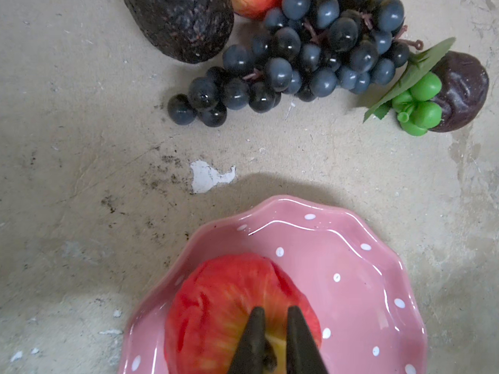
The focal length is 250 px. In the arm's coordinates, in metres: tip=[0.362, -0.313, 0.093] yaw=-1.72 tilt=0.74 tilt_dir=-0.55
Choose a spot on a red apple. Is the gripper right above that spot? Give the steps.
Red apple: at (233, 284)
Spot straight below the gripper: (275, 322)
Gap right in the picture ≈ -0.014 m
Gap up in the picture ≈ 0.013 m
Picture right, in the arm's axes = (cos(yaw), sin(yaw)) = (cos(-1.72), sin(-1.72)) = (-0.149, -0.989)
Picture up, in the arm's axes = (-sin(yaw), cos(yaw)) = (0.989, -0.149)
Move = gap right · picture right + gap up · picture up = -0.014 · (-0.149, -0.989) + 0.013 · (0.989, -0.149) = (0.015, 0.012) m
Target = tip + move = (0.362, -0.313) + (0.015, 0.012) = (0.377, -0.301) m
Length of the move = √(0.015² + 0.012²) = 0.019 m
Lined up (within 0.02 m)? 0.019 < 0.02, so yes
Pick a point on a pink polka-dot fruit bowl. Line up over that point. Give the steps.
Pink polka-dot fruit bowl: at (348, 272)
Spot straight below the gripper: (275, 322)
Gap right in the picture ≈ 0.079 m
Gap up in the picture ≈ 0.006 m
Picture right, in the arm's axes = (cos(yaw), sin(yaw)) = (cos(-1.72), sin(-1.72)) = (-0.149, -0.989)
Picture up, in the arm's axes = (-sin(yaw), cos(yaw)) = (0.989, -0.149)
Move = gap right · picture right + gap up · picture up = 0.079 · (-0.149, -0.989) + 0.006 · (0.989, -0.149) = (-0.006, -0.079) m
Target = tip + move = (0.362, -0.313) + (-0.006, -0.079) = (0.356, -0.392) m
Length of the move = √((-0.006)² + (-0.079)²) = 0.079 m
Lined up before moving (within 0.02 m)? 0.079 ≥ 0.02, so no
